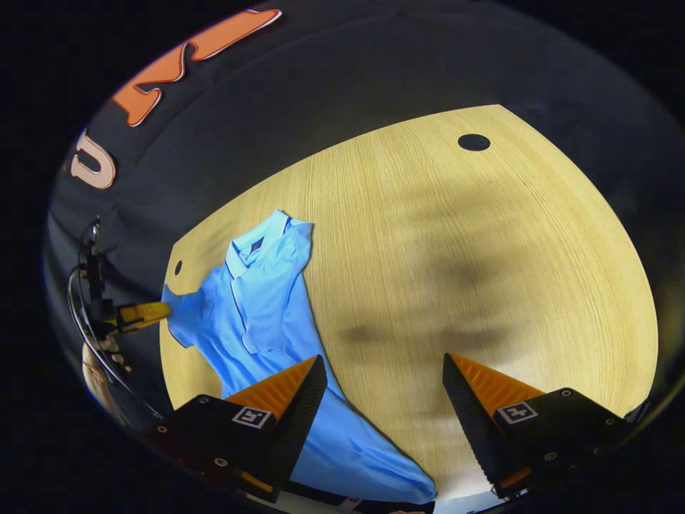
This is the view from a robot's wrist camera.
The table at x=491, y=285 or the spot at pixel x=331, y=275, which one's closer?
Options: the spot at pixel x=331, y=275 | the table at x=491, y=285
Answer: the table at x=491, y=285
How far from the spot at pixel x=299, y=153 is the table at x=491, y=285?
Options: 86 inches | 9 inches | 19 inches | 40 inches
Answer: 19 inches
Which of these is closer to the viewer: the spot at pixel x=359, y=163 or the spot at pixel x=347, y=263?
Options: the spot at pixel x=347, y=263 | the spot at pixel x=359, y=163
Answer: the spot at pixel x=347, y=263
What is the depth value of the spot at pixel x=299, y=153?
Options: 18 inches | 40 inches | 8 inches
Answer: 18 inches
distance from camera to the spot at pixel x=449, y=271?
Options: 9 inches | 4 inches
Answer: 9 inches
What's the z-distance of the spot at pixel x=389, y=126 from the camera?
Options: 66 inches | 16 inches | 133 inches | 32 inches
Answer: 16 inches
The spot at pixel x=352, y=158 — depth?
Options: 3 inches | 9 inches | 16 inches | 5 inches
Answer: 16 inches
